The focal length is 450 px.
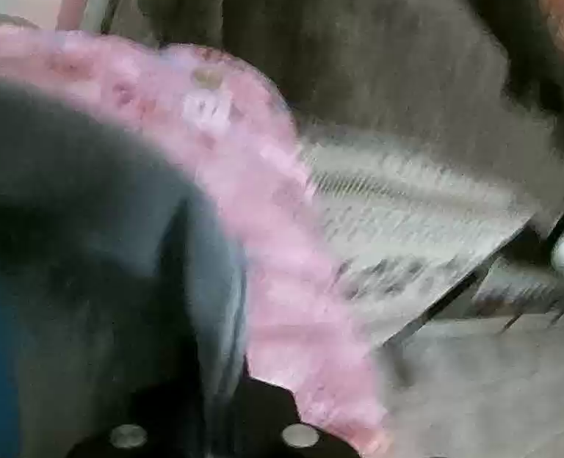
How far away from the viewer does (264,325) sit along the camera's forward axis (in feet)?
0.713

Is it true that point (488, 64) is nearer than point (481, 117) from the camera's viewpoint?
Yes

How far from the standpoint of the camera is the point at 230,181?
0.276 metres

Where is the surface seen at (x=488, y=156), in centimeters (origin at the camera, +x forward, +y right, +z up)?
(56.4, 28.4, 9.6)

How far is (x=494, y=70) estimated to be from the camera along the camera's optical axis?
451 mm

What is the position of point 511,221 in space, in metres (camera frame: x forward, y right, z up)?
(0.749, 0.422, 0.014)

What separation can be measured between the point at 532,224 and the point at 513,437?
88.1 centimetres

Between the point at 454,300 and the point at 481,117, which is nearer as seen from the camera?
the point at 481,117

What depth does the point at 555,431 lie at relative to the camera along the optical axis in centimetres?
137.8

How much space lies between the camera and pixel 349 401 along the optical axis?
0.208 m

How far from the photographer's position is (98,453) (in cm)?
6.3

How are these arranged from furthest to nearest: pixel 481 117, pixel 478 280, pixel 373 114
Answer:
pixel 478 280
pixel 481 117
pixel 373 114

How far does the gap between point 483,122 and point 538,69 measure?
9.9 cm

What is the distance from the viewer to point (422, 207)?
0.617 m

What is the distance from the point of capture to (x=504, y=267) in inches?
43.11

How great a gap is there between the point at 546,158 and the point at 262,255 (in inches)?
22.72

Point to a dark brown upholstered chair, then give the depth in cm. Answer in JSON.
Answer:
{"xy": [324, 42], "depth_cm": 35.2}

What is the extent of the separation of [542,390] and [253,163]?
1721 millimetres
